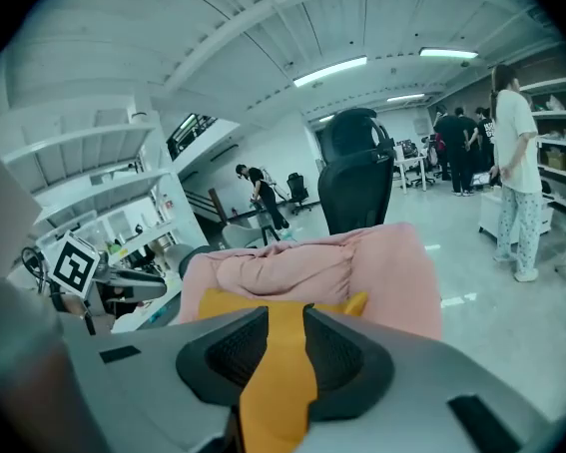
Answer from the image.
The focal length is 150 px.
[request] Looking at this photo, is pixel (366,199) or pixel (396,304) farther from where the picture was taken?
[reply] Pixel (366,199) is the farther one.
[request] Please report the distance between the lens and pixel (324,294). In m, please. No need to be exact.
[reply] Roughly 0.3 metres.
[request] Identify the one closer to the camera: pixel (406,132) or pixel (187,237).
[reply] Pretty sure it's pixel (187,237).
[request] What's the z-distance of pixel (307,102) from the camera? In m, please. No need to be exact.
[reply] Pixel (307,102) sits about 3.4 metres away.
